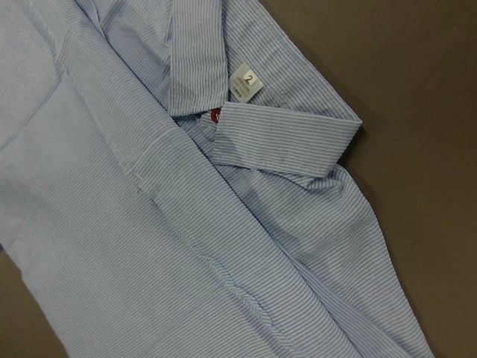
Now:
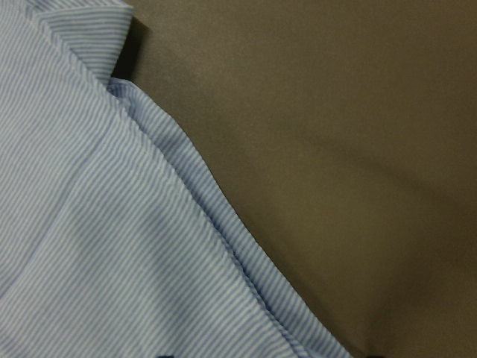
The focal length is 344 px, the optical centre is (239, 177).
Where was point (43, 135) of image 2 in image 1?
[277, 190]
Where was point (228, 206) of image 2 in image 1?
[394, 275]
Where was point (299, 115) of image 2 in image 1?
[462, 234]
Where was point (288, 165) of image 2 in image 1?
[443, 263]
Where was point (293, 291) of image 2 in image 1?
[421, 334]
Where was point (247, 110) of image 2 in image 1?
[425, 218]
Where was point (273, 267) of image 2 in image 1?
[413, 318]
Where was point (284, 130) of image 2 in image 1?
[448, 240]
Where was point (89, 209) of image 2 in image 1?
[302, 249]
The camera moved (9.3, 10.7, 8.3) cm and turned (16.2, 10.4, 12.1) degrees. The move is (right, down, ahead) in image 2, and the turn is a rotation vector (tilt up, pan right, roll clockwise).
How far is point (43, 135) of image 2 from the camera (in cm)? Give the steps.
Same point in image 1: (277, 190)
Lens distortion: small
Without the rotation = (277, 190) rotated by (-16.2, -10.4, -12.1) degrees = (227, 288)
Disparity in x = 227 - 43 = 184 px
Pixels from centre = 227 - 239 = -12 px
Depth = (focal length * move right - pixels from centre * move ahead) / disparity = (344 * 9.3 - (-12) * 8.3) / 184 = (3199.2 - (-99.6)) / 184 = 3298.8 / 184 = 17.9 cm
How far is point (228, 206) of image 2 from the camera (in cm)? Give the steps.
Same point in image 1: (394, 275)
Lens distortion: small
Without the rotation = (394, 275) rotated by (-16.2, -10.4, -12.1) degrees = (365, 348)
Disparity in y = 348 - 206 = 142 px
Pixels from centre = 348 - 177 = 171 px
Depth = (focal length * move down - pixels from centre * move ahead) / disparity = (344 * 10.7 - 171 * 8.3) / 142 = (3680.8 - 1419.3) / 142 = 2261.5 / 142 = 15.9 cm
